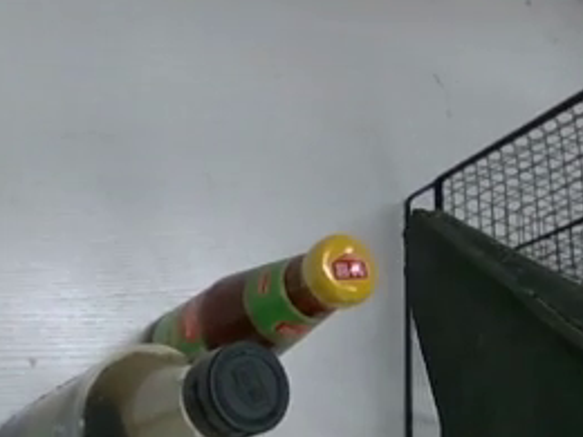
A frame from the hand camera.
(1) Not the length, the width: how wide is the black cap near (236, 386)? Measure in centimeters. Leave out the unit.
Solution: 3.5
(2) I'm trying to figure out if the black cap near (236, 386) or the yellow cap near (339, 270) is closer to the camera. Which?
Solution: black cap
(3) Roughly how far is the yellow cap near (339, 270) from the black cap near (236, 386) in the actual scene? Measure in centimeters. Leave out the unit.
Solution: 12.2
